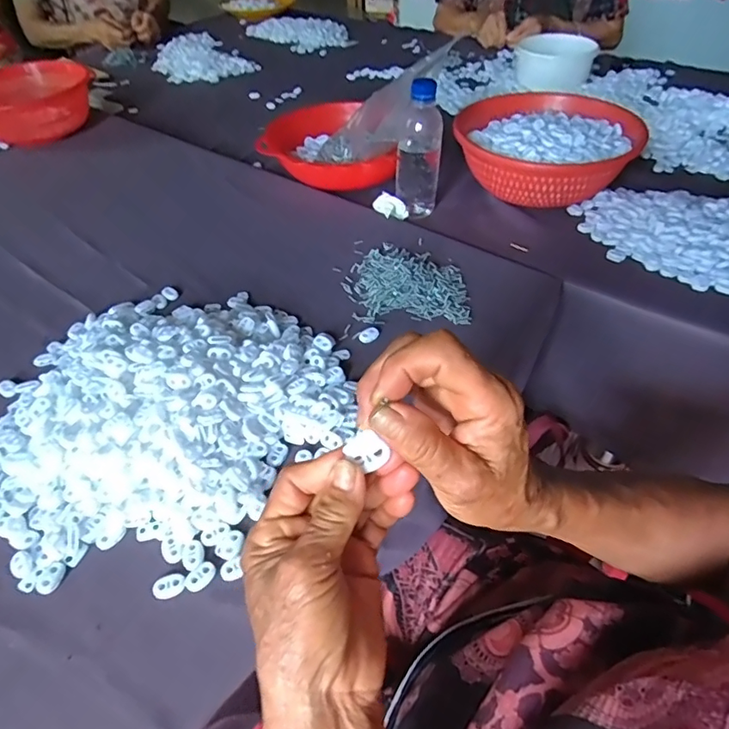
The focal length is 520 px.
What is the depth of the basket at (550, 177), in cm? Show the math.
Edge pixels: (454, 138), (648, 138)
Actual size ≈ 29.0 cm
Size in pixels = 648 − 454 = 194 px
Distance = focal length × actual size ÷ size in pixels = 520 × 29.0 ÷ 194 = 77.7 cm
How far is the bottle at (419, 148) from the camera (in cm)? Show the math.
Edge pixels: (426, 77), (412, 217)
Actual size ≈ 19.2 cm
Size in pixels = √((426 − 412)² + (217 − 77)²) = 141 px
Distance = focal length × actual size ÷ size in pixels = 520 × 19.2 ÷ 141 = 70.8 cm
